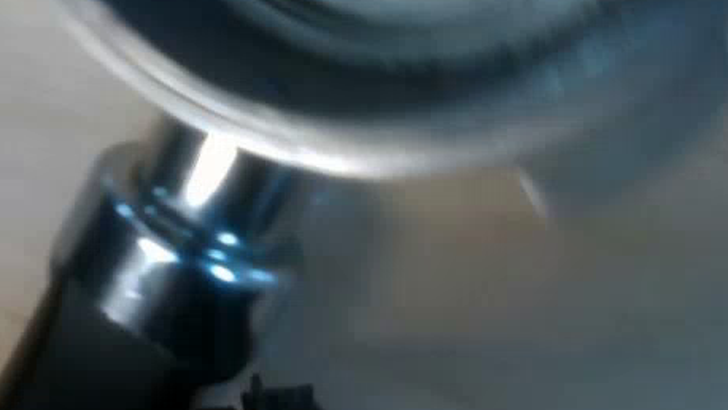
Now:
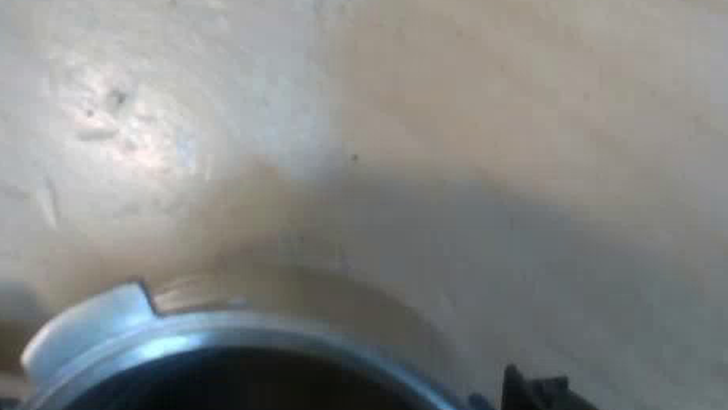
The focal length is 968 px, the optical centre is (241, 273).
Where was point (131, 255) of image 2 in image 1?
out of view
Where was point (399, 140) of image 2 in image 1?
out of view
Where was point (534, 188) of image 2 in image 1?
out of view
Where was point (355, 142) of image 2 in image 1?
out of view
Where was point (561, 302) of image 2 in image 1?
out of view
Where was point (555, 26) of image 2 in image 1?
out of view
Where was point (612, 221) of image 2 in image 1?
out of view
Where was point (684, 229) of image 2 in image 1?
out of view
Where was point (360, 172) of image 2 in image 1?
out of view
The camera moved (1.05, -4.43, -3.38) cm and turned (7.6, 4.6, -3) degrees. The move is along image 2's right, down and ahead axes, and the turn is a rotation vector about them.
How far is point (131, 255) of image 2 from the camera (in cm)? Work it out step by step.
Same point in image 1: out of view, so can't triangulate
Estimated depth ≈ 13.3 cm
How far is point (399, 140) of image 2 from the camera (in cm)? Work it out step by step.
Same point in image 1: out of view, so can't triangulate
Estimated depth ≈ 12.1 cm
